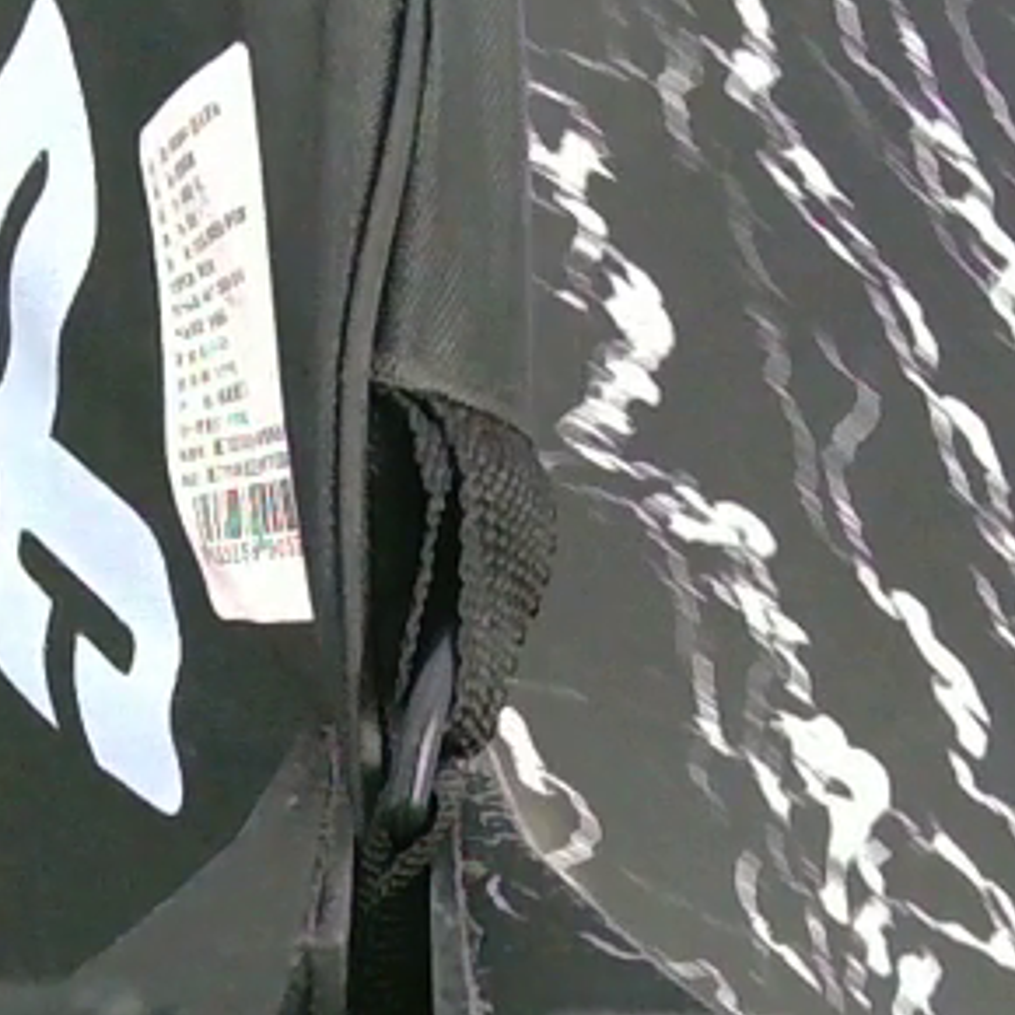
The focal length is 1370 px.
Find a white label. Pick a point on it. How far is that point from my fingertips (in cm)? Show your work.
Where the fingertips would meet: at (393, 771), depth ≈ 14.9 cm
White label: at (201, 169), depth ≈ 13.4 cm
Ahead = object depth − fingertip depth = 13.4 − 14.9 = -1.5 cm
Right of the fingertips ≈ -1.9 cm
Down from the fingertips ≈ -6.1 cm
Distance = √(ahead² + right² + down²) = √((-1.5)² + (-1.9)² + (-6.1)²) = 6.6 cm
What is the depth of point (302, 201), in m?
0.118
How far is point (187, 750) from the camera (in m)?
0.163
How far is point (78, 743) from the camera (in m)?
0.197
